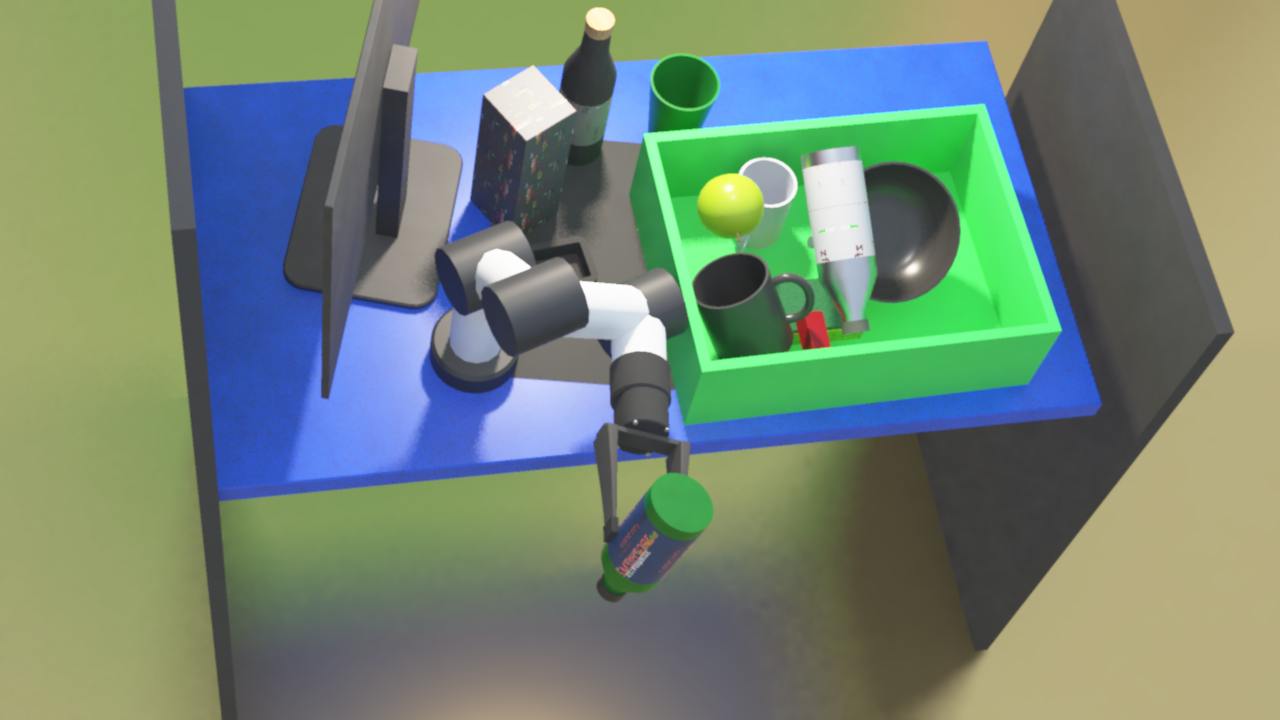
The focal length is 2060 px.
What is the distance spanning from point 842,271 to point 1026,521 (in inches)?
27.69

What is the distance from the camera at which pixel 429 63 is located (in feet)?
11.02

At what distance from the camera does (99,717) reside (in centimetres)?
275.5

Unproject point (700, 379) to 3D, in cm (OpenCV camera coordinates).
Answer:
(6.3, 2.0, 213.9)

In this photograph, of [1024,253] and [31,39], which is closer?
[1024,253]

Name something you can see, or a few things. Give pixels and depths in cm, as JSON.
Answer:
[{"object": "bowl", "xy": [910, 230], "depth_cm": 232.4}, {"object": "bottle", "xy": [590, 87], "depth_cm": 225.0}]

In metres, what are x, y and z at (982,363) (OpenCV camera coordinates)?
(0.372, 0.004, 2.243)

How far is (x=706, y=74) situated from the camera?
2.35 metres

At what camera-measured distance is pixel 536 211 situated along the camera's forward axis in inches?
90.18

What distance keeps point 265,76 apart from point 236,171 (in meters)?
1.03

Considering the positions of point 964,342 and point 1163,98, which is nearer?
point 964,342

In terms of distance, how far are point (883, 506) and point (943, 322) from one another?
0.79 meters

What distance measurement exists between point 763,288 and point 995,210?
1.069 feet

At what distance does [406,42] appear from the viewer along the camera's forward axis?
2260 millimetres

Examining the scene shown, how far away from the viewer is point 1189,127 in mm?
3517

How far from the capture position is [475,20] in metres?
3.41

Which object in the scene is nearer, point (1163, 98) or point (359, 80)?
point (359, 80)

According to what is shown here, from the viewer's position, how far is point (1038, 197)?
2.62 metres
